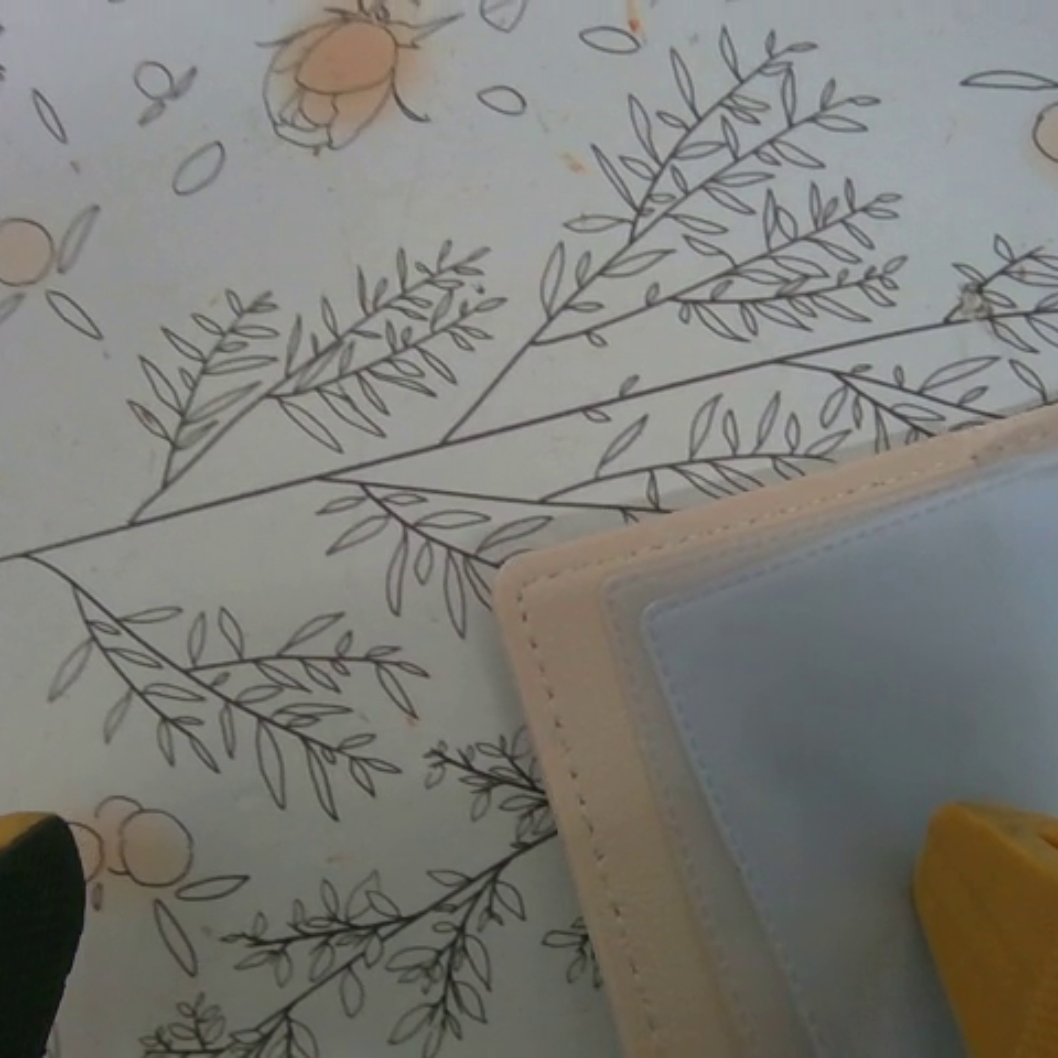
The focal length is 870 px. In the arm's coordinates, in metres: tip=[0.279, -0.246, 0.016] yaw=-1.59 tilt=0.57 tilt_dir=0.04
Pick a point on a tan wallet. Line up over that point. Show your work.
Tan wallet: at (578, 748)
Spot straight below the gripper: (498, 834)
Offset right in the picture ≈ 0.009 m
Offset up in the picture ≈ 0.010 m
Picture right, in the arm's axes = (cos(yaw), sin(yaw)) = (cos(-1.59), sin(-1.59)) = (-0.019, -1.000)
Picture up, in the arm's axes = (-sin(yaw), cos(yaw)) = (1.000, -0.019)
Move = offset right × picture right + offset up × picture up = 0.009 × (-0.019, -1.000) + 0.010 × (1.000, -0.019) = (0.010, -0.009) m
Goal = tip + move = (0.279, -0.246) + (0.010, -0.009) = (0.289, -0.255) m
Length of the move = √(0.010² + (-0.009)²) = 0.013 m
Lined up before the move (within 0.02 m)? 0.013 < 0.02, so yes
